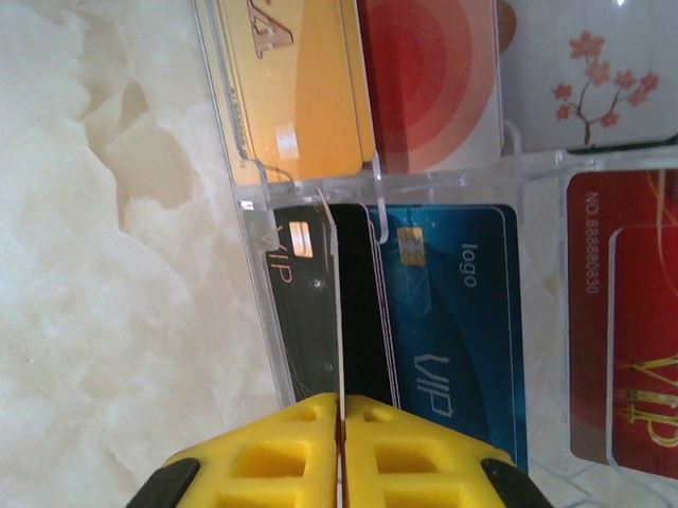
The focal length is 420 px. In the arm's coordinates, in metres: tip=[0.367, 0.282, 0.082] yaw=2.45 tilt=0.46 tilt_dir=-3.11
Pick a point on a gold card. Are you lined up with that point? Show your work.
Gold card: pixel (300, 103)
Spot straight below the gripper: (297, 355)
Offset right in the image ≈ 0.000 m
Offset up in the image ≈ 0.072 m
Image right, in the arm's axes = (cos(yaw), sin(yaw)) = (cos(2.45), sin(2.45)) = (-0.770, 0.638)
Image up, in the arm's axes = (-sin(yaw), cos(yaw)) = (-0.638, -0.770)
Move = offset right × image right + offset up × image up = 0.000 × (-0.770, 0.638) + 0.072 × (-0.638, -0.770) = (-0.046, -0.055) m
Target = tip + move = (0.367, 0.282) + (-0.046, -0.055) = (0.321, 0.227) m
Distance to move = √((-0.046)² + (-0.055)²) = 0.072 m
Lined up (within 0.02 m)? 0.072 ≥ 0.02, so no
